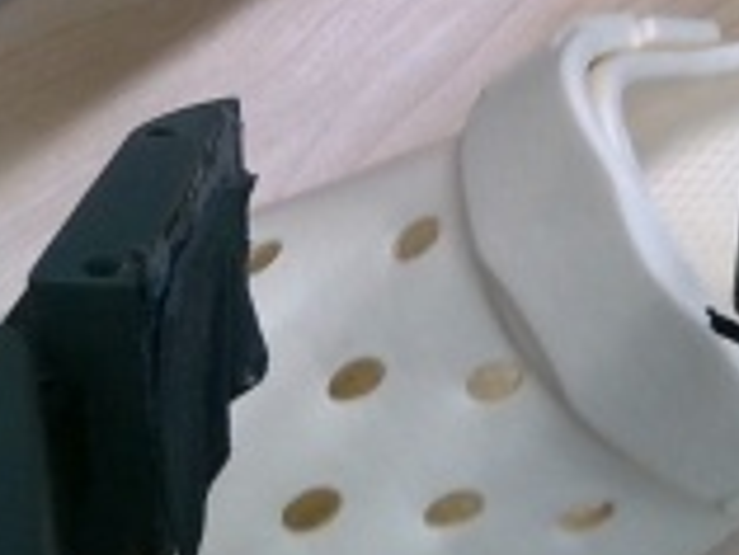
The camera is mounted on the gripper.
**Question:** How far back from the lens is the surface at <538, 279>?
a: 315mm
b: 159mm
**Answer:** b: 159mm

**Question:** Can you measure the surface at <270, 39> to the surface at <538, 430>?
a: 127mm
b: 85mm
**Answer:** a: 127mm

**Question:** How much distance separates the camera from the surface at <538, 430>?
a: 107mm
b: 160mm
**Answer:** b: 160mm

**Question:** Next: the surface at <115, 228> or the surface at <270, 39>, which is closer to the camera?
a: the surface at <115, 228>
b: the surface at <270, 39>
**Answer:** a: the surface at <115, 228>

**Question:** From this vantage point, how far off is the surface at <7, 199>?
a: 225mm
b: 143mm
**Answer:** a: 225mm

**Question:** depth of the surface at <543, 265>
a: 265mm
b: 158mm
**Answer:** b: 158mm

